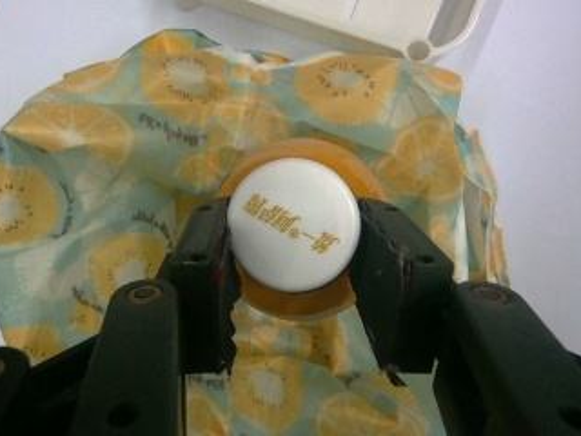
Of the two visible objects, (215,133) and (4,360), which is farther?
(215,133)

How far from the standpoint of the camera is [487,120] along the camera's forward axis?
0.874 ft

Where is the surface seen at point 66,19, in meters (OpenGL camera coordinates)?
(-0.170, 0.151, -0.283)

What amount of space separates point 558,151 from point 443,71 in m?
0.123

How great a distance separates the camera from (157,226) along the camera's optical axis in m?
0.215

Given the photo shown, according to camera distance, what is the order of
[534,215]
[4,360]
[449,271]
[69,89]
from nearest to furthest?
[4,360]
[449,271]
[69,89]
[534,215]

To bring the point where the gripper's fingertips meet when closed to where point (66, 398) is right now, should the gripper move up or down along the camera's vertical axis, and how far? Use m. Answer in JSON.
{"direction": "down", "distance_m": 0.022}

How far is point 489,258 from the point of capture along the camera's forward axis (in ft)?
0.776

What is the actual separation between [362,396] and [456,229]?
0.094 m

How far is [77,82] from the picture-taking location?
18.1 centimetres

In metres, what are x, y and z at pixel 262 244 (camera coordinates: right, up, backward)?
(-0.007, -0.006, -0.095)

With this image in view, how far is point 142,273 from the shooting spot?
0.210 metres

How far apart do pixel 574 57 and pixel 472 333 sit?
10.89 inches

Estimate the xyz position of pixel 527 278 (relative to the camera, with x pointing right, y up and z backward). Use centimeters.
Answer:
(15.0, -3.9, -26.3)

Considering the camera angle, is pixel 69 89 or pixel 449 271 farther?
pixel 69 89

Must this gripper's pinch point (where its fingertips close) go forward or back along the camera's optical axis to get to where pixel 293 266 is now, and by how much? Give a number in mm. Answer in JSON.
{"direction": "back", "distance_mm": 20}

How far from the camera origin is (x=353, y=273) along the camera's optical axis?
0.341 ft

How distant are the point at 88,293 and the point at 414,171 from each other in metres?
0.182

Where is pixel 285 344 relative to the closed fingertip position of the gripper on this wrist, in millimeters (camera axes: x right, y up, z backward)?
(-3, -68, -124)

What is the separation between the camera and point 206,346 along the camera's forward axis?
7.7 centimetres

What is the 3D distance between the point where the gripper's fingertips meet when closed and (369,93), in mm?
109

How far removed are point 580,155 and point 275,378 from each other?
233 millimetres

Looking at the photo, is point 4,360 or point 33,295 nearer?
point 4,360

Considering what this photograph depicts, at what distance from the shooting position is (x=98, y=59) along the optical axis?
281 mm

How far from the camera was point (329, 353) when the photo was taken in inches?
8.70

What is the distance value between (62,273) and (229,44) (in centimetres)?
18.8

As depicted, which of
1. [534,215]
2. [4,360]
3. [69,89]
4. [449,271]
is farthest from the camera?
[534,215]
